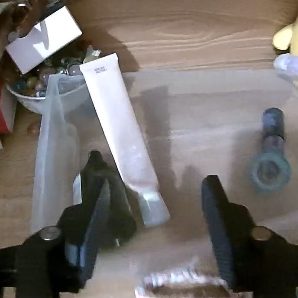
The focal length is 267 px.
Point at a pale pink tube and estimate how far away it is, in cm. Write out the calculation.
Location: (119, 135)
Edge pixels: (109, 148), (143, 136)
Apparent span = sqrt((143 - 109)^2 + (148 - 136)^2) = 36 px
Physical span: about 2.9 cm
Depth = focal length * physical span / apparent span = 267 * 2.9 / 36 = 21.5 cm
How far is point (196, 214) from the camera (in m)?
0.22
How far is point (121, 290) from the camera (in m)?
0.17
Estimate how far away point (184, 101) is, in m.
0.27
